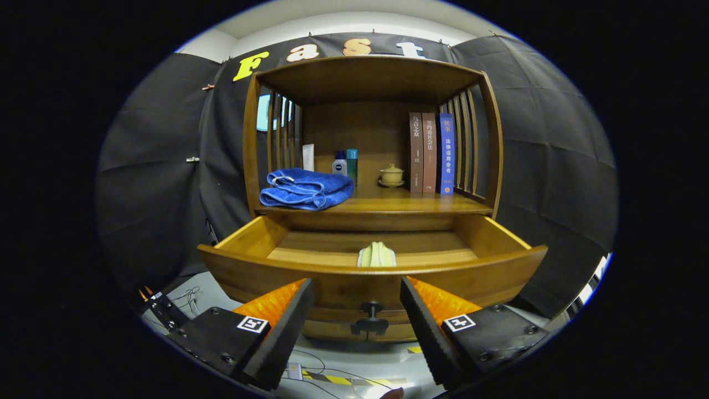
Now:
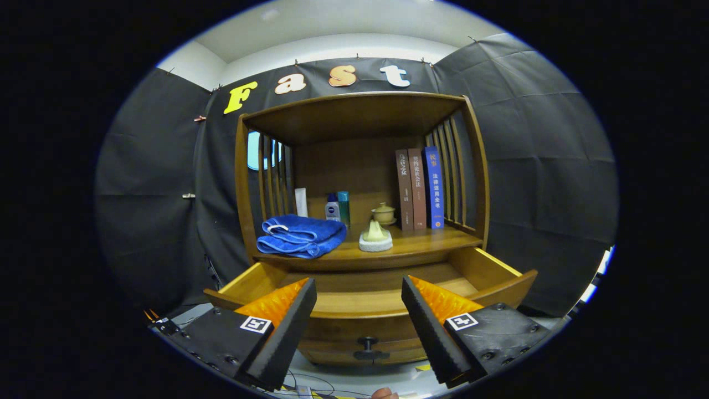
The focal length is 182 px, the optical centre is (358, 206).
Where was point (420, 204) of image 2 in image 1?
[431, 167]
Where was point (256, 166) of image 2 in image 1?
[263, 128]
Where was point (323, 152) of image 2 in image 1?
[335, 112]
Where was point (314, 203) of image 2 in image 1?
[321, 161]
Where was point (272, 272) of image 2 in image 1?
[273, 229]
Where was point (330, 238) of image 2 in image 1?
[337, 191]
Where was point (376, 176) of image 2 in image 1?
[387, 139]
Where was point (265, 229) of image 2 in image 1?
[269, 181]
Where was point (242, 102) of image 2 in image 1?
[253, 69]
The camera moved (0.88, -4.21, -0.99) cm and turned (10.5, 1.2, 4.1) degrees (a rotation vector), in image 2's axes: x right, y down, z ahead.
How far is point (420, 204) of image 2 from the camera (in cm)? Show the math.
Same point in image 1: (431, 167)
Lens distortion: too large to triangulate
Depth ≈ 51.1 cm
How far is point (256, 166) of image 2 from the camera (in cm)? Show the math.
Same point in image 1: (263, 128)
Lens distortion: too large to triangulate
Depth ≈ 93.5 cm
